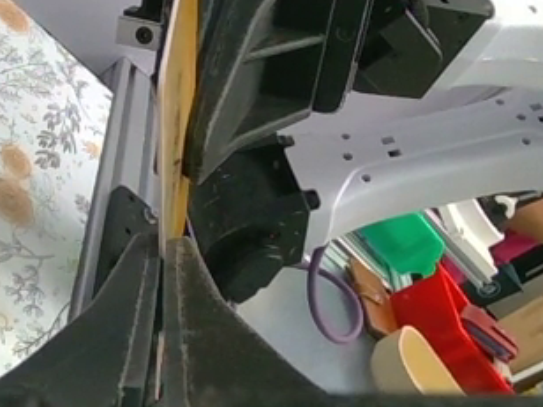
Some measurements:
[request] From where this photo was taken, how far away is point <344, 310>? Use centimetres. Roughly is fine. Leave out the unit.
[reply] 89
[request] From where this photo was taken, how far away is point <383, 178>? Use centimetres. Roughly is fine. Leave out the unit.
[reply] 48
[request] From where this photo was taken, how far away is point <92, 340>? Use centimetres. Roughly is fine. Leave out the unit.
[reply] 9
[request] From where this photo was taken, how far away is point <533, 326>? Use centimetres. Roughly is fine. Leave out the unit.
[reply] 498
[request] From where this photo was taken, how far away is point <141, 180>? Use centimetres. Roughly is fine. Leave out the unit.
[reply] 66
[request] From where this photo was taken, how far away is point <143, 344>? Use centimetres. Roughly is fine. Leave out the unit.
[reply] 9
